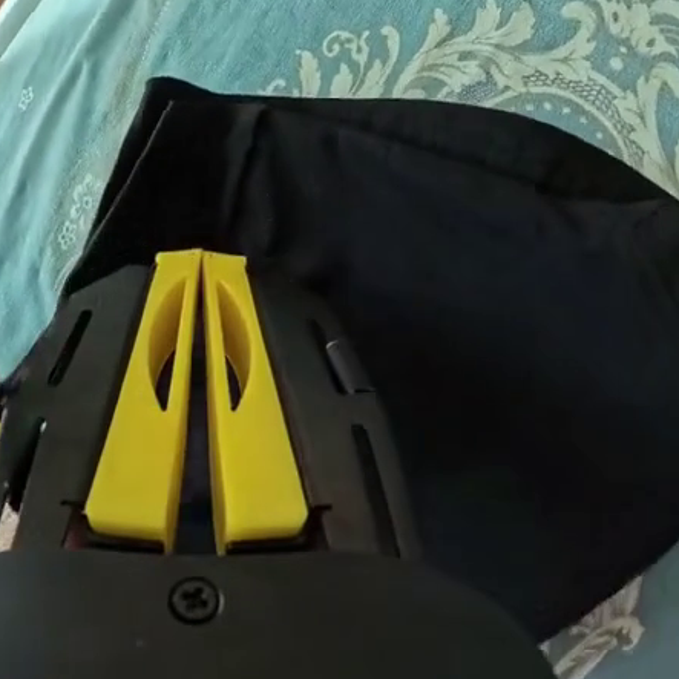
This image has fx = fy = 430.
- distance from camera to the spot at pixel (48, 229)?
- About 0.320 metres
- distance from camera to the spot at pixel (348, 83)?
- About 0.243 metres
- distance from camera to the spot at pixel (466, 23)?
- About 0.220 metres
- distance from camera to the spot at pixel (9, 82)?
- About 0.357 metres
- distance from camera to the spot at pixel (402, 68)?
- About 0.233 metres
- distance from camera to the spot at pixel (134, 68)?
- About 0.295 metres
